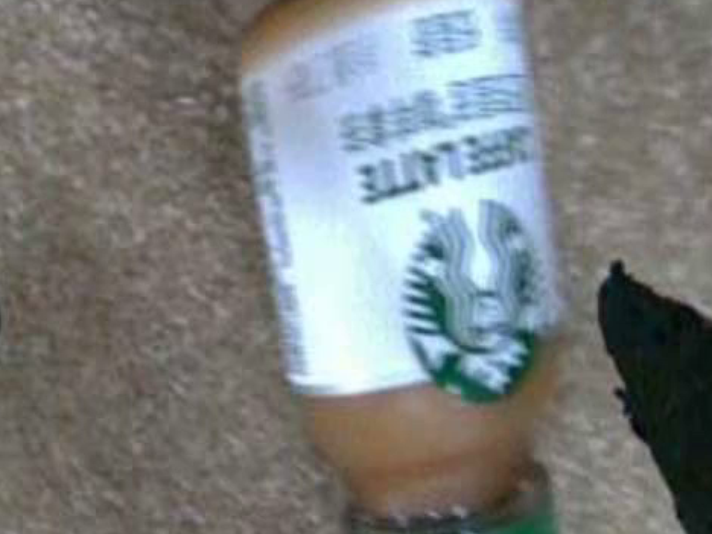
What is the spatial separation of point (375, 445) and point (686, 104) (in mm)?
100

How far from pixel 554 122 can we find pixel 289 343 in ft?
0.258

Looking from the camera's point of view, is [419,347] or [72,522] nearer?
[419,347]

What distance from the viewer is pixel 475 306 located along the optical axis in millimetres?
126

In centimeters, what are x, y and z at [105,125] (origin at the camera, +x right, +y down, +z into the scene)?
(-6.0, -2.5, 17.1)

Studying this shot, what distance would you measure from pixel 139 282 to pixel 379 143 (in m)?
0.074

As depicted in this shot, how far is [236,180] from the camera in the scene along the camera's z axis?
0.173 metres

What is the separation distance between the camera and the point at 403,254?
0.411 feet

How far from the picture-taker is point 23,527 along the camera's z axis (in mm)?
168

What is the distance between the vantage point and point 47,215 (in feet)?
0.555

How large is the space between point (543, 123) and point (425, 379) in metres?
0.072

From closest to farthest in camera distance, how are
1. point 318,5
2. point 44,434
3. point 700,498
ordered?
point 700,498, point 318,5, point 44,434

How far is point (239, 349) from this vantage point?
17.3 cm

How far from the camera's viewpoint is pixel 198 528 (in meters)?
0.171

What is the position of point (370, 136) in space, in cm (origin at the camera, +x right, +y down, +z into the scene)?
(0.2, -1.6, 12.6)

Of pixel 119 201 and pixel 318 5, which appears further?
pixel 119 201

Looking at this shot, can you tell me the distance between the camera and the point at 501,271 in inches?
5.03

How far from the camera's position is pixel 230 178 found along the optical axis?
6.81 inches

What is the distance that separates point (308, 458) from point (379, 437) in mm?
49

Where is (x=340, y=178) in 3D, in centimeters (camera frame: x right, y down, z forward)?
(-0.3, -1.1, 12.7)

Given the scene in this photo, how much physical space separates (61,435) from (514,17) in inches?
4.75

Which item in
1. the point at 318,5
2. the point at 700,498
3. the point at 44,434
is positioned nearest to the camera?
the point at 700,498

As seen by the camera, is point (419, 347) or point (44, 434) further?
point (44, 434)
